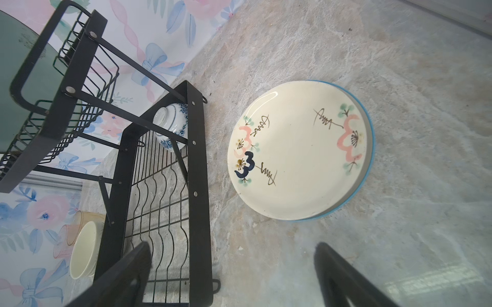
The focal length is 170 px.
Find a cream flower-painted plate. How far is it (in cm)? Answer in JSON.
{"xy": [299, 154], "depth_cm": 25.6}
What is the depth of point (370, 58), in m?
0.248
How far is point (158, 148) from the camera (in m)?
0.512
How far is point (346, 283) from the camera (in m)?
0.068
